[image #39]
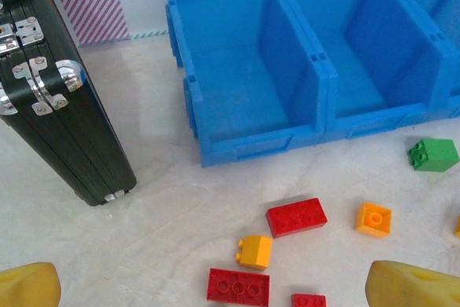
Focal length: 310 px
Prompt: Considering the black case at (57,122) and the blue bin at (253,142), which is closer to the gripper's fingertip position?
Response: The black case

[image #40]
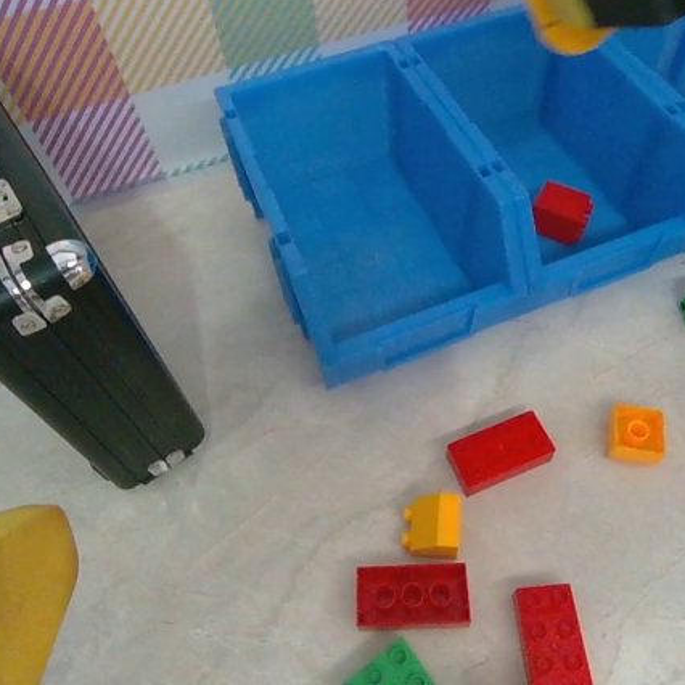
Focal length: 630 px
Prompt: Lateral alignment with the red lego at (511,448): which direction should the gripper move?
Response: Right

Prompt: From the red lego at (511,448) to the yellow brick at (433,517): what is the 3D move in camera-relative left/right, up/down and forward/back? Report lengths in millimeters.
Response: 54 mm to the left, then 33 mm down, then 33 mm back

